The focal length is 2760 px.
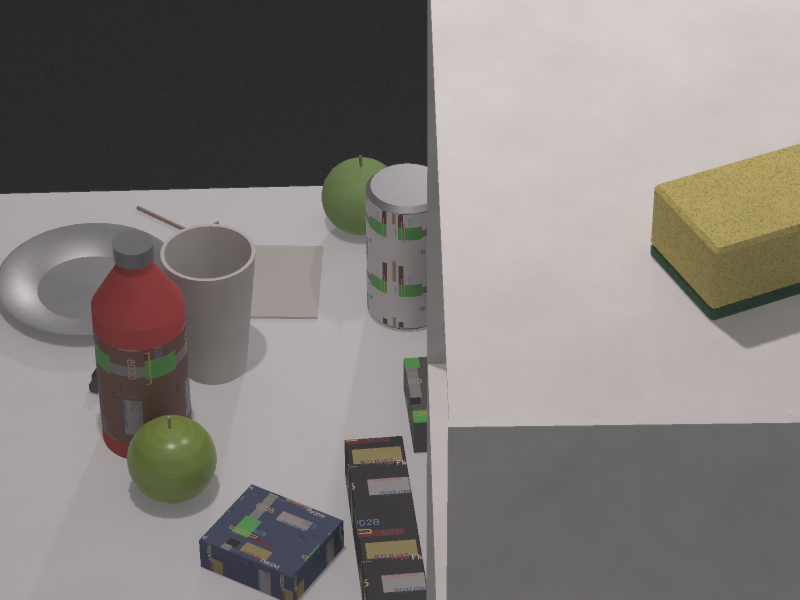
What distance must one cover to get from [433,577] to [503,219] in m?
0.540

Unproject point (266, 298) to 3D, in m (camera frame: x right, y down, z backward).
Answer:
(-0.109, -0.001, -2.249)

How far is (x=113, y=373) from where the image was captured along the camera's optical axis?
2.048 metres

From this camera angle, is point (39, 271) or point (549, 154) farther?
point (39, 271)

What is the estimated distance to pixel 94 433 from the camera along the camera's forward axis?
212.0cm

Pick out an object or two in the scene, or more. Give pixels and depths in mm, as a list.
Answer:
- bottle (138, 343): 2024 mm
- box (271, 543): 1982 mm

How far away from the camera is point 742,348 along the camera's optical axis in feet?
4.108

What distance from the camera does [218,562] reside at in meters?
1.988

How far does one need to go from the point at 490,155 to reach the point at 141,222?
3.274 feet

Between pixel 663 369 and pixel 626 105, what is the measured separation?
21.2cm

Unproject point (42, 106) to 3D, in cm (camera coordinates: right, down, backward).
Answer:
(-53.3, -28.8, -411.8)

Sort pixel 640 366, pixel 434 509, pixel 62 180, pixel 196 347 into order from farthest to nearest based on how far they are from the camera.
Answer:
pixel 62 180 > pixel 196 347 > pixel 434 509 > pixel 640 366

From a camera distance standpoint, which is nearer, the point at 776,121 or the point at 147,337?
the point at 776,121

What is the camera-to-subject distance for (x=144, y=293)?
2015mm

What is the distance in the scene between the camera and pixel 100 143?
13.258 ft

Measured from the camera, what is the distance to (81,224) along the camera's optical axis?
2310 millimetres

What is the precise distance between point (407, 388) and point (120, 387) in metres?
0.224

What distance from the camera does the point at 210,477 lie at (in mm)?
2041
